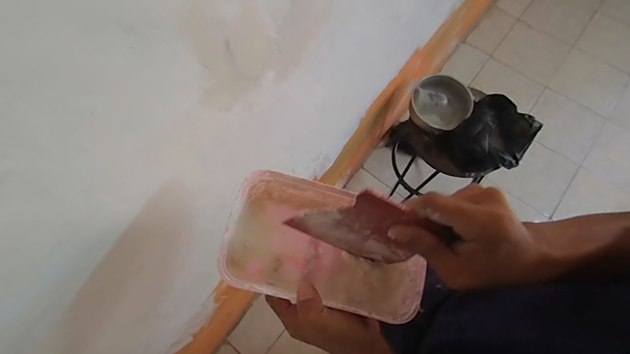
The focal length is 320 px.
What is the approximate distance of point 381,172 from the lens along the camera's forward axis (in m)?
1.518

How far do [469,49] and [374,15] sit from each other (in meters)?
0.580

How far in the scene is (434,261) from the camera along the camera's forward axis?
254mm

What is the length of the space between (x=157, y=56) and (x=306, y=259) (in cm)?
24.0

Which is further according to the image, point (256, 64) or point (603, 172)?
point (603, 172)

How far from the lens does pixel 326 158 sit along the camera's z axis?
0.892 metres

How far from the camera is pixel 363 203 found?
0.237 metres

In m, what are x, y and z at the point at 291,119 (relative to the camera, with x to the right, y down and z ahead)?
(-0.038, -0.091, 0.514)

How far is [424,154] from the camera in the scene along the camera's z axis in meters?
1.025

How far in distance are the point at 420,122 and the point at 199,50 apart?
850 mm

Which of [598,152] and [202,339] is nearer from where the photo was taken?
[202,339]

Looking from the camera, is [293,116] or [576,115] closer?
[293,116]

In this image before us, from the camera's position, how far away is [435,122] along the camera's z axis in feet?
3.407

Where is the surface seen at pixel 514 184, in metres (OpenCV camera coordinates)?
(0.953, 0.036, 1.547)

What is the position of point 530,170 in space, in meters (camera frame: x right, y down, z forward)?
(1.022, -0.030, 1.540)

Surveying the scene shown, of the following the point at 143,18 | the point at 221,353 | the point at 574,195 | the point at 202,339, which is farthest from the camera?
the point at 574,195

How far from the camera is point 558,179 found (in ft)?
4.988

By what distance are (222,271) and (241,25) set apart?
214mm

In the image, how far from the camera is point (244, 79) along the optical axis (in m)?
0.339

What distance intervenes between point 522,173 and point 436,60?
68.3cm

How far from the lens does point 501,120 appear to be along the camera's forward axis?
3.048 feet

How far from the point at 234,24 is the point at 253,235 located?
0.209 meters

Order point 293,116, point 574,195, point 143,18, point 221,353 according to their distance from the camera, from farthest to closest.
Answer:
point 574,195, point 221,353, point 293,116, point 143,18
